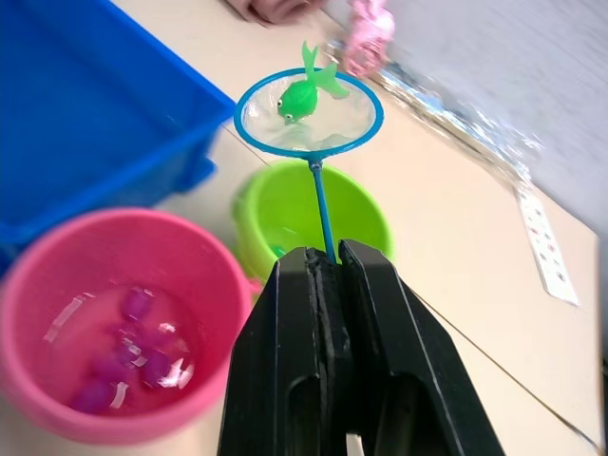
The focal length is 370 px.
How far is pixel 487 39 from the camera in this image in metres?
0.599

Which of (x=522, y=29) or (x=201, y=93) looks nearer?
(x=201, y=93)

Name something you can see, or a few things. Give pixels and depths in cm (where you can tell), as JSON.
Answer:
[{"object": "green bucket", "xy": [310, 218]}, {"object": "net", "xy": [340, 123]}, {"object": "green fish", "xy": [301, 96], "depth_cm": 19.6}]

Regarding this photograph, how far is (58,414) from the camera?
142 millimetres

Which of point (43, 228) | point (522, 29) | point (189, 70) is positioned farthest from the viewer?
point (522, 29)

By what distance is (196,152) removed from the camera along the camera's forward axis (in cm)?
28.4

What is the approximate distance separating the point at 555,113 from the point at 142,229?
67.7 centimetres

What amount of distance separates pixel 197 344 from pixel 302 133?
148 millimetres

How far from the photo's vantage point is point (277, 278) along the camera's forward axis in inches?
2.81

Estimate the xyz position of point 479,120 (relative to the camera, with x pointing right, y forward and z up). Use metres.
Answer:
(0.302, 0.631, 0.177)

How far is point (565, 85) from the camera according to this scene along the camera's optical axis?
583 mm

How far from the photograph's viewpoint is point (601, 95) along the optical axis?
567 millimetres

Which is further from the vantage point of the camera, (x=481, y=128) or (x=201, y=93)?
(x=481, y=128)

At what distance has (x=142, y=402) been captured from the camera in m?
0.214

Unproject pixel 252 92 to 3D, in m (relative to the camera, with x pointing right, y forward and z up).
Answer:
(-0.028, 0.206, 0.073)

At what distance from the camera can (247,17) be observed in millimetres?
556

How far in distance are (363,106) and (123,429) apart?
0.184 metres

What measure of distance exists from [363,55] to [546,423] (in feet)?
1.680
